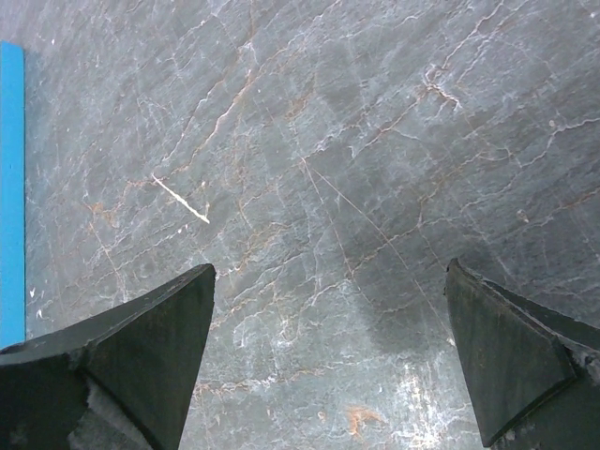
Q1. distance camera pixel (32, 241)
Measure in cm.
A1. Approximately 39.6 cm.

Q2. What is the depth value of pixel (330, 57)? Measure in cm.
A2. 19.0 cm from the camera.

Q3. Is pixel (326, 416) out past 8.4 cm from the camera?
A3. Yes

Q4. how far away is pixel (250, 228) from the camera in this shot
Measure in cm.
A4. Roughly 21.7 cm from the viewpoint.

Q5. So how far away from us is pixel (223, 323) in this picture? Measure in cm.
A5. It's about 22.6 cm away.

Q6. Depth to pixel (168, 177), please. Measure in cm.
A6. Pixel (168, 177) sits about 26.6 cm away.

